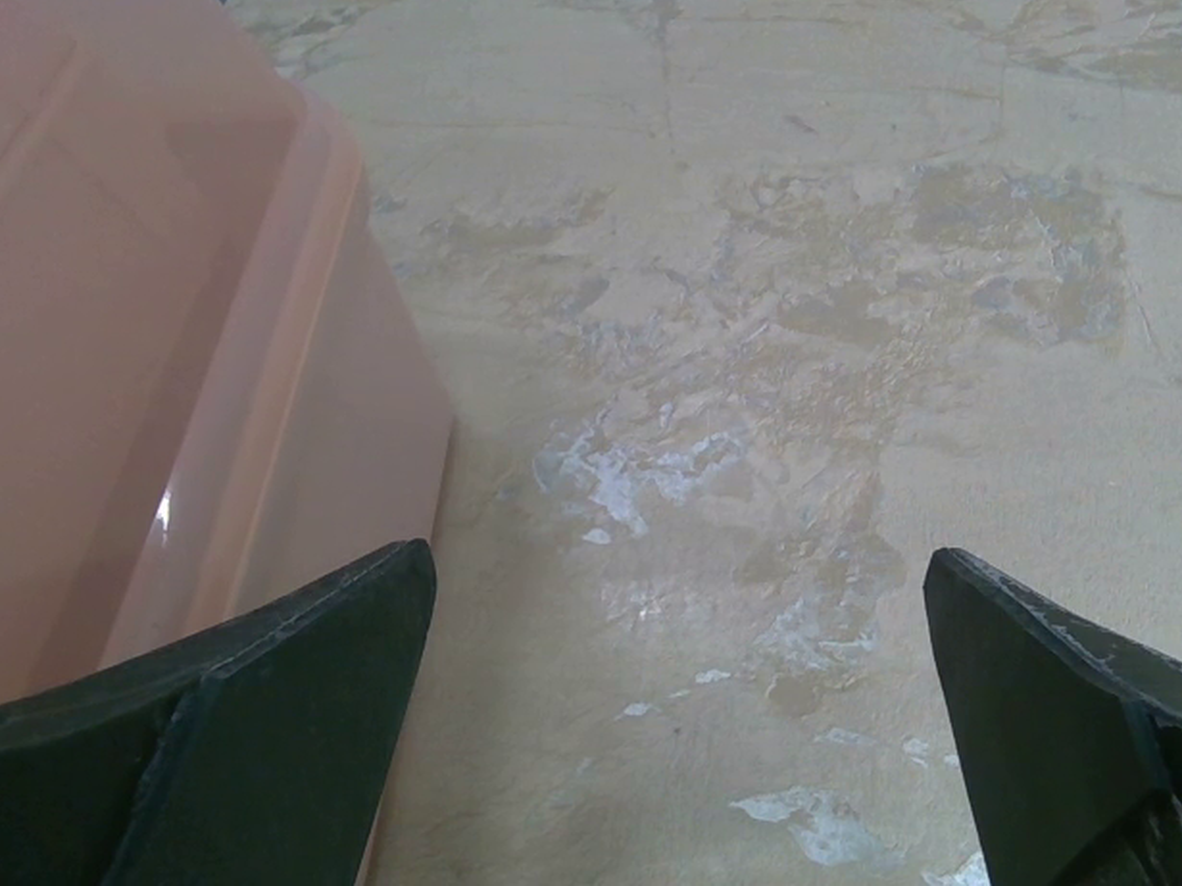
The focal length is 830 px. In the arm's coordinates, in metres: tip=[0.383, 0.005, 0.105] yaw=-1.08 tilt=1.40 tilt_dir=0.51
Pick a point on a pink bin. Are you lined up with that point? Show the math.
Pink bin: pixel (172, 419)
Going straight down, the gripper lands at: (723, 695)
Error right in the image ≈ -0.079 m
Error up in the image ≈ 0.015 m
Image right, in the arm's axes = (cos(yaw), sin(yaw)) = (cos(-1.08), sin(-1.08)) = (0.471, -0.882)
Image up, in the arm's axes = (-sin(yaw), cos(yaw)) = (0.882, 0.471)
Move = error right × image right + error up × image up = -0.079 × (0.471, -0.882) + 0.015 × (0.882, 0.471) = (-0.024, 0.077) m
New position = tip + move = (0.383, 0.005) + (-0.024, 0.077) = (0.359, 0.082) m
Length of the move = √((-0.024)² + 0.077²) = 0.081 m
Lined up (within 0.02 m)? 0.081 ≥ 0.02, so no
